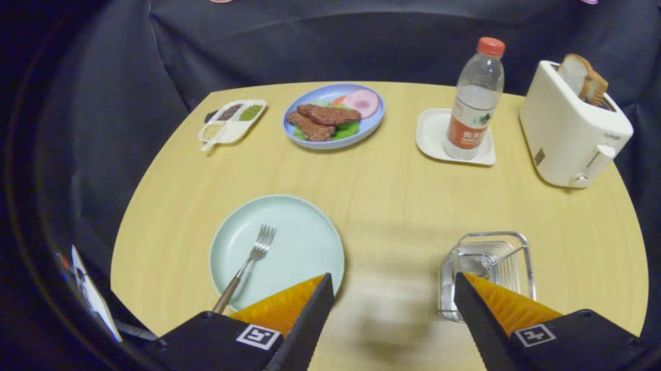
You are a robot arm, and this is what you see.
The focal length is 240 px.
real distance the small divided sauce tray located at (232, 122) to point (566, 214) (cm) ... 71.5
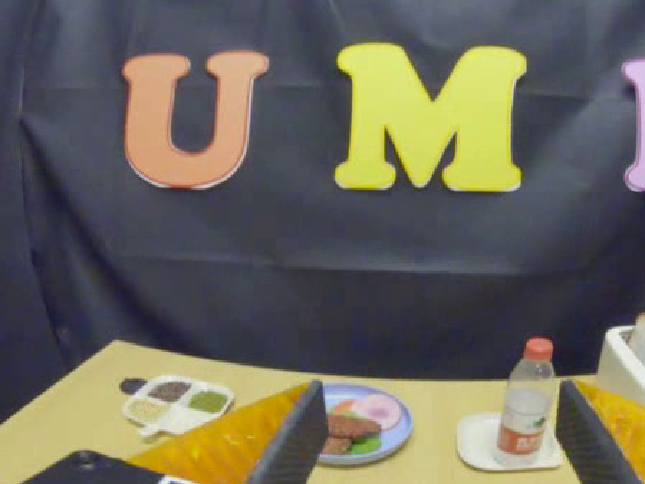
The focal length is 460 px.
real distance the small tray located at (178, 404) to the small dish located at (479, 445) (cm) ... 46.4
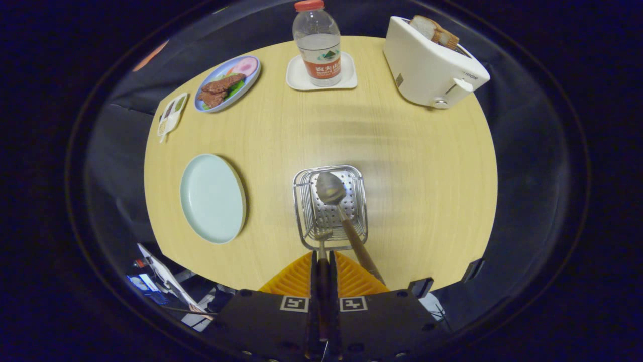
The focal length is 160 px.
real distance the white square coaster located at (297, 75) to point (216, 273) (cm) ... 60.8
